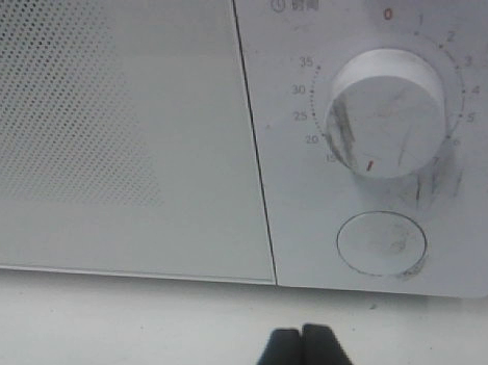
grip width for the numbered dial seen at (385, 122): 1.4 inches
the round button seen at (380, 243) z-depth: 8.3 inches
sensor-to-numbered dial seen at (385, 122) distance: 6.2 inches
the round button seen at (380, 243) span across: 1.4 inches
